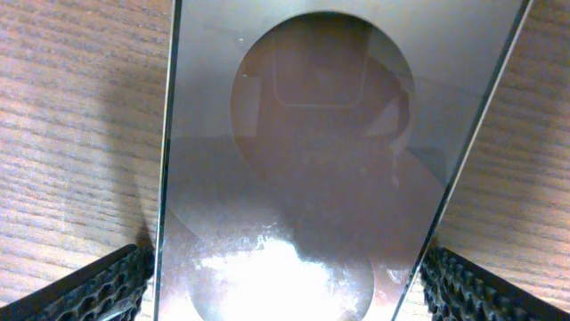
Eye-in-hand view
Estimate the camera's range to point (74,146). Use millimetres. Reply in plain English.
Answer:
Looking through the camera, point (74,146) is about 84 millimetres away.
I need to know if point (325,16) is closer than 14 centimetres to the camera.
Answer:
yes
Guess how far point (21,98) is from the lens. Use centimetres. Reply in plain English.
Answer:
Looking through the camera, point (21,98) is about 7.9 centimetres away.
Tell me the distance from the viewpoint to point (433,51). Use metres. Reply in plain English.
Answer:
The depth of point (433,51) is 0.075 metres.
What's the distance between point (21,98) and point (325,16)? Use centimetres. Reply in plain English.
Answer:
The vector from point (21,98) to point (325,16) has a length of 8.6 centimetres.
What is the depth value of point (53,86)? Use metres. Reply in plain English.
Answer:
The z-distance from the camera to point (53,86) is 0.078 metres.
